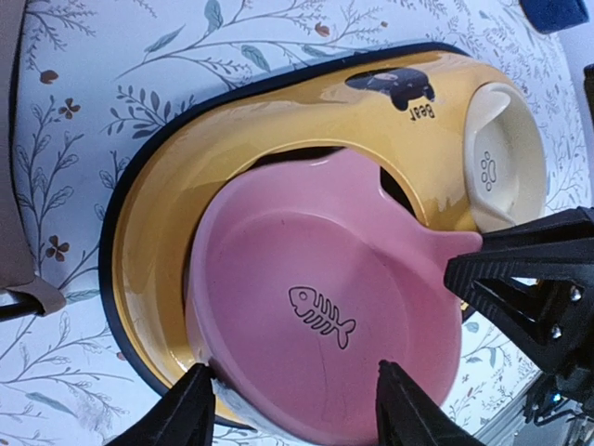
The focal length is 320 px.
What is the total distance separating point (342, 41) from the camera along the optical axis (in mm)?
193

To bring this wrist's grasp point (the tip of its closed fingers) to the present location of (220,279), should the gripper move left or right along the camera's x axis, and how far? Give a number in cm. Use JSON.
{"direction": "left", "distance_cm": 2.8}

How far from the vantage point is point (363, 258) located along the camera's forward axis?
0.154 m

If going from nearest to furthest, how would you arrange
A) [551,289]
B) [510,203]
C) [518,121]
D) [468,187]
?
1. [551,289]
2. [468,187]
3. [518,121]
4. [510,203]

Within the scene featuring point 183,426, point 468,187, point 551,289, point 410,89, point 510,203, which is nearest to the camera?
point 183,426

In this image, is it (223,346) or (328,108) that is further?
(328,108)

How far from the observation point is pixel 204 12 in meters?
0.160

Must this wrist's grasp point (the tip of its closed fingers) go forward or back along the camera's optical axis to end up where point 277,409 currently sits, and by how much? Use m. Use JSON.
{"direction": "back", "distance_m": 0.018}

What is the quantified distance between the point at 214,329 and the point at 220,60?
0.487 feet

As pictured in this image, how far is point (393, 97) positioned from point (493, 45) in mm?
235

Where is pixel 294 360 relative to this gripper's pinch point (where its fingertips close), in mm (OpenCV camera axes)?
(0, 4, 22)

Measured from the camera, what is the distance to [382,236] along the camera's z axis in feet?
0.519

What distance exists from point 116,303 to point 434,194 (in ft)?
0.601

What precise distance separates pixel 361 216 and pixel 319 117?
0.175ft

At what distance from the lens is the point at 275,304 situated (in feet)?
0.407

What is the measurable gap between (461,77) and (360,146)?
101 millimetres

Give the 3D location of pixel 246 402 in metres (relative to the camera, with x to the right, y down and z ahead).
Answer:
(-0.013, 0.050, 0.076)

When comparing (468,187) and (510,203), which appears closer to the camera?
(468,187)

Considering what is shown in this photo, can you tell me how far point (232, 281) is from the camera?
0.119m

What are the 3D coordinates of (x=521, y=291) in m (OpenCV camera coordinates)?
(0.123, 0.039, 0.138)

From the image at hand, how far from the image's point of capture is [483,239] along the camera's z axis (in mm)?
139

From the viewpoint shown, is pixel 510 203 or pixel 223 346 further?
pixel 510 203

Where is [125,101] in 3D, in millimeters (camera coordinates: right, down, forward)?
(-91, -63, 147)

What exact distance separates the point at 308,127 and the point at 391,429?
4.66 inches

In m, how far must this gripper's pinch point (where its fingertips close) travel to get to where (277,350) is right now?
0.023

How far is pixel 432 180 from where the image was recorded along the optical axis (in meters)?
0.165

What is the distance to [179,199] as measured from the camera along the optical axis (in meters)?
0.117
